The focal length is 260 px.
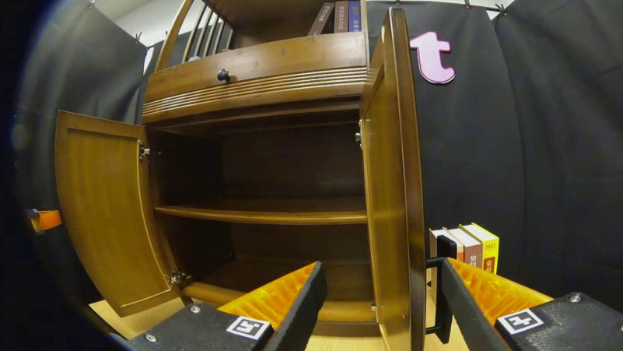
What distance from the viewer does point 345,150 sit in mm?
774

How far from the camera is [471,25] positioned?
0.81 metres

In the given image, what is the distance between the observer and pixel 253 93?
1.517 ft

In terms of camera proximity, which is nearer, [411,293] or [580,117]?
[411,293]

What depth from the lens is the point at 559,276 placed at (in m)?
0.52

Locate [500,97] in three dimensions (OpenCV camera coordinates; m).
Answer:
(0.793, -0.370, 0.782)

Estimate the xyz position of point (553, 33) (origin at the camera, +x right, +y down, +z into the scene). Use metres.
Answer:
(0.896, -0.619, 0.449)

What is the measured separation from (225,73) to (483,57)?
1.06 meters

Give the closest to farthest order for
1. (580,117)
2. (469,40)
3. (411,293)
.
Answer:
(411,293)
(580,117)
(469,40)

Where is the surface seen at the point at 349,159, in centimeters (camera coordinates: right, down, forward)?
(11.9, -5.5, 77.2)

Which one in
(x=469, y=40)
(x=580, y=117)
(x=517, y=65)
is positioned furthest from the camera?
(x=469, y=40)

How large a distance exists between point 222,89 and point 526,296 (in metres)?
0.57

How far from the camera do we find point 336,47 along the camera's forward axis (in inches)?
16.51

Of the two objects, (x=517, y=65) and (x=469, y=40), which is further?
(x=469, y=40)

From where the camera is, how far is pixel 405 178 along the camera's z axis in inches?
5.32

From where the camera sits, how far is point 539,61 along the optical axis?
580 millimetres

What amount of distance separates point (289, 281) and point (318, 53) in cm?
44.6

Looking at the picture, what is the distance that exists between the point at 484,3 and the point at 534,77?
2.162 feet

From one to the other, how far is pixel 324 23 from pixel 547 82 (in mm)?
898

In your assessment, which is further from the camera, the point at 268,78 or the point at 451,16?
the point at 451,16

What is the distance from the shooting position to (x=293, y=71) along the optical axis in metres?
0.44

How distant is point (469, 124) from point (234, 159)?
3.063 ft

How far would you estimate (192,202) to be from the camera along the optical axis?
70.4cm
